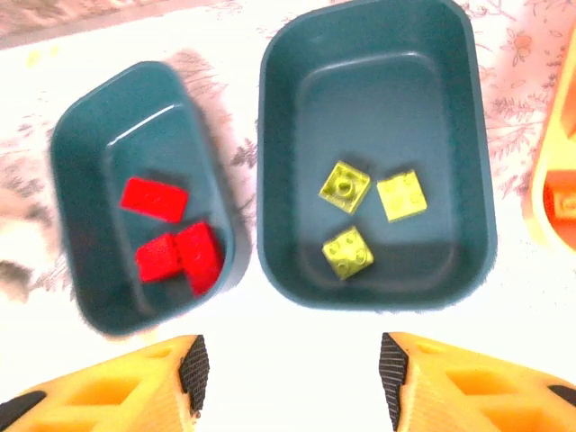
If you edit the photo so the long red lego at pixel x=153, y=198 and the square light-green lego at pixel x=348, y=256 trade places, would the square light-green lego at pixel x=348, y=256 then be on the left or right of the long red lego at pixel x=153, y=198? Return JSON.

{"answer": "left"}

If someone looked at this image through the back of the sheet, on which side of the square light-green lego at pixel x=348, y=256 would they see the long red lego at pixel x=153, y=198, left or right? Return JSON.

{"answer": "right"}

